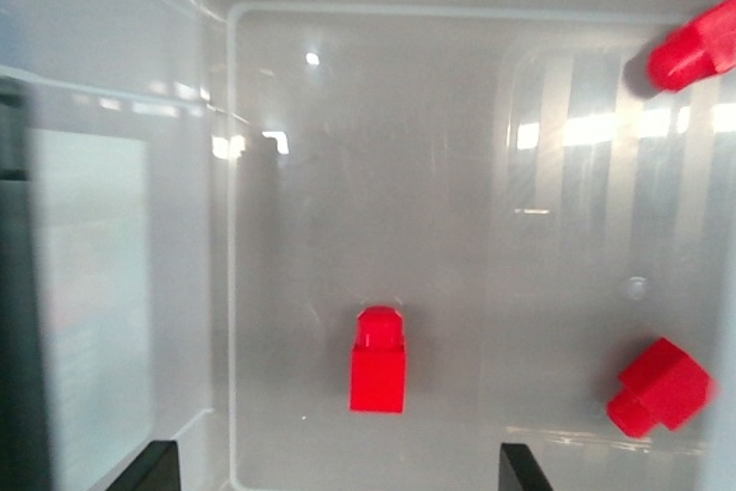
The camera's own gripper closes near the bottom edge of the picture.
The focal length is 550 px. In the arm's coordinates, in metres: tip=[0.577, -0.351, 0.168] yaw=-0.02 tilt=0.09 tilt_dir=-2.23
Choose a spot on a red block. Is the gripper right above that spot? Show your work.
Red block: pixel (380, 358)
Going straight down, the gripper lands at: (367, 344)
Offset right in the picture ≈ 0.008 m
Offset up in the picture ≈ -0.006 m
Picture right, in the arm's axes = (cos(yaw), sin(yaw)) = (cos(-0.02), sin(-0.02)) = (1.000, -0.020)
Picture up, in the arm's axes = (-sin(yaw), cos(yaw)) = (0.020, 1.000)
Move = offset right × picture right + offset up × picture up = 0.008 × (1.000, -0.020) + (-0.006) × (0.020, 1.000) = (0.008, -0.006) m
New position = tip + move = (0.577, -0.351) + (0.008, -0.006) = (0.585, -0.357) m
Distance to move = √(0.008² + (-0.006)²) = 0.010 m
Lined up (within 0.02 m)? 0.010 < 0.02, so yes
